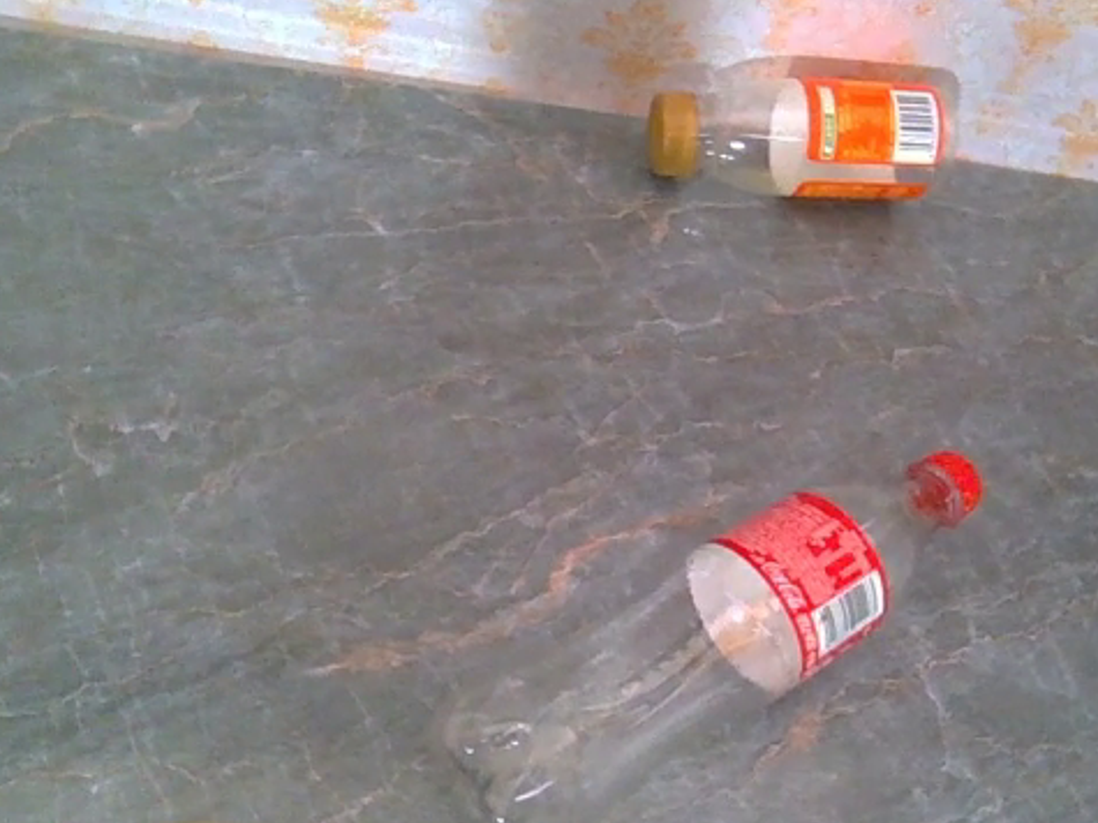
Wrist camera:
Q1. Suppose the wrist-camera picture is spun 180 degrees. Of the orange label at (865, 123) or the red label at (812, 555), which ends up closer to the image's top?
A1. the red label

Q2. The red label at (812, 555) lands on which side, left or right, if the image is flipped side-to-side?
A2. left

